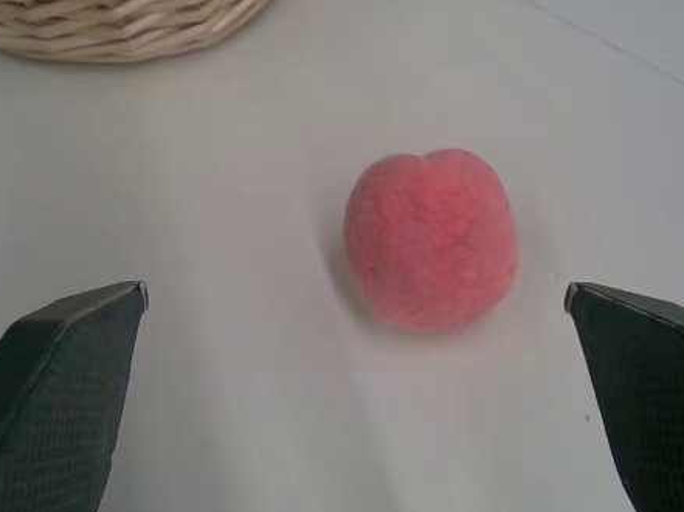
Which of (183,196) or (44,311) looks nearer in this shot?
(44,311)

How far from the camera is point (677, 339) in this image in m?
0.07

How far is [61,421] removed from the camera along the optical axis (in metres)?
0.07

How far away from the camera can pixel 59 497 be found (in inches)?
2.67

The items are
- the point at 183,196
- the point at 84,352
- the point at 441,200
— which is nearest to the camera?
the point at 84,352

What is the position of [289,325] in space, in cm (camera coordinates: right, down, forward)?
(-1.9, 2.5, 22.5)

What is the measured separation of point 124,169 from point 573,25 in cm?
23.2

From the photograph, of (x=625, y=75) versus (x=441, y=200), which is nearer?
(x=441, y=200)

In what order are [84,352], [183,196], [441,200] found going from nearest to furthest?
1. [84,352]
2. [441,200]
3. [183,196]

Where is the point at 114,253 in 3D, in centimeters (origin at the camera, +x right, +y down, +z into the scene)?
(-9.0, -0.1, 23.9)

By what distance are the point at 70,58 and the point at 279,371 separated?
0.17m

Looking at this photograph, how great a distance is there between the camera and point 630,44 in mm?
307

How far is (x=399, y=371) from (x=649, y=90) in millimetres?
187

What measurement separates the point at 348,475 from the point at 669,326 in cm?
14.3

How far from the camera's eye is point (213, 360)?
0.22m

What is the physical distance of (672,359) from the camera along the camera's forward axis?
76mm

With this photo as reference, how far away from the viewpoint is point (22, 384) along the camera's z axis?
0.06m

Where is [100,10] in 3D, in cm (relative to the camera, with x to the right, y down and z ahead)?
(-9.7, -9.9, 24.0)

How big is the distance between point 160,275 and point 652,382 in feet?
0.62

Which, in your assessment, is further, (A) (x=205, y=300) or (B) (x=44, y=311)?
(A) (x=205, y=300)

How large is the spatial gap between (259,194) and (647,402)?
193 mm

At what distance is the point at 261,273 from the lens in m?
0.23

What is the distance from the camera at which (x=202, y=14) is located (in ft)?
0.85
